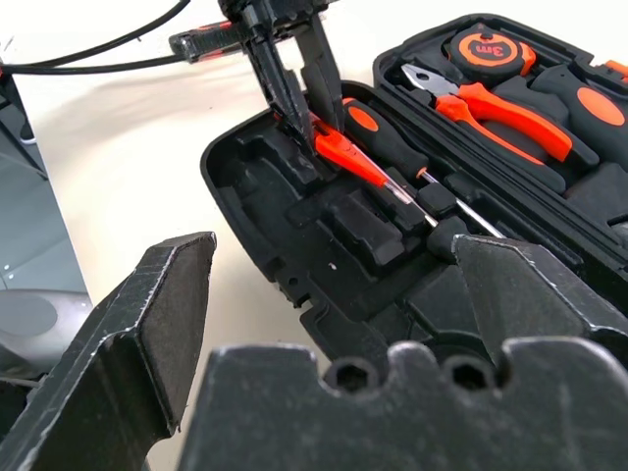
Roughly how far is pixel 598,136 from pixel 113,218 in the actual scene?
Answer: 32.5 cm
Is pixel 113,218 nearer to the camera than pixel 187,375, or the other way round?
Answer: Pixel 187,375
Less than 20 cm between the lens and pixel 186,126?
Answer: Nope
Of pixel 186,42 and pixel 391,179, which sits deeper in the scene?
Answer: Pixel 391,179
